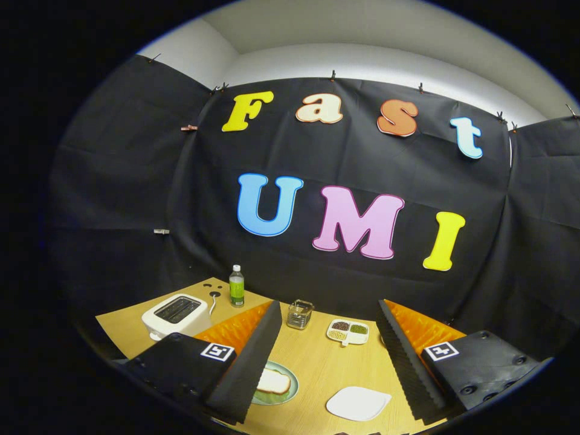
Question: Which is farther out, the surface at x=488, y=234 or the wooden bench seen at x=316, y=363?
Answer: The surface at x=488, y=234.

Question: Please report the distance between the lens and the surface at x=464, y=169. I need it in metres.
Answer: 0.610 m.

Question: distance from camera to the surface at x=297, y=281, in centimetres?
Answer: 86.1 cm.

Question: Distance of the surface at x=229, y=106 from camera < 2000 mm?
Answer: Yes.

